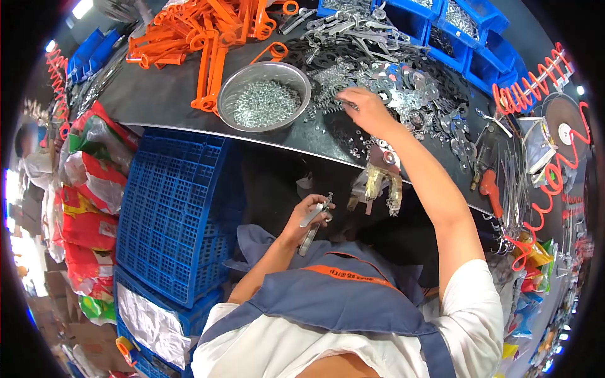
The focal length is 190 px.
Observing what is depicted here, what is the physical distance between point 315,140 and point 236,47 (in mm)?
419

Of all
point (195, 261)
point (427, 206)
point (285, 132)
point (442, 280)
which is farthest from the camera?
point (195, 261)

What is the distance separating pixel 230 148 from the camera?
2.124 feet

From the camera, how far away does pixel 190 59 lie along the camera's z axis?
0.43 m

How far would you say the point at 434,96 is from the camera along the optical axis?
0.41 meters

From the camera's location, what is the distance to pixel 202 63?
37.7 cm

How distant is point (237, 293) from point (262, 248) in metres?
0.12

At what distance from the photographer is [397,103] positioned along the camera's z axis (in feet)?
1.34

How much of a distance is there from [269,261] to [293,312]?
0.18 meters

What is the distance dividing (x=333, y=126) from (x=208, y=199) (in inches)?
16.50

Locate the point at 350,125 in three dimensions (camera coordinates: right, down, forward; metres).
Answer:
(0.102, -0.159, 0.405)

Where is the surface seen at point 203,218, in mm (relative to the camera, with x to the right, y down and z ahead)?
(-309, 67, 536)

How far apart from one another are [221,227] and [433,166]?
702mm

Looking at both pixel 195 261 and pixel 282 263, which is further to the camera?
pixel 195 261

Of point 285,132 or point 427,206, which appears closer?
point 427,206

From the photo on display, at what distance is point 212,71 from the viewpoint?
0.36 m

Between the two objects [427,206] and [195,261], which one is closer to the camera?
[427,206]

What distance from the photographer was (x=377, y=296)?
26.1 cm

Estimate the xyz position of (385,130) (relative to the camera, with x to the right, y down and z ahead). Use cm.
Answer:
(14.3, -11.8, 30.9)

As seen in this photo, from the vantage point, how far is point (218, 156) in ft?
1.86

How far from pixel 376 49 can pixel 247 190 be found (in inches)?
23.87

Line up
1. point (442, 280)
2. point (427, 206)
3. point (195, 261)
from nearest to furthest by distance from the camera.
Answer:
point (442, 280), point (427, 206), point (195, 261)

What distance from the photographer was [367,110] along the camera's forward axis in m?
0.31
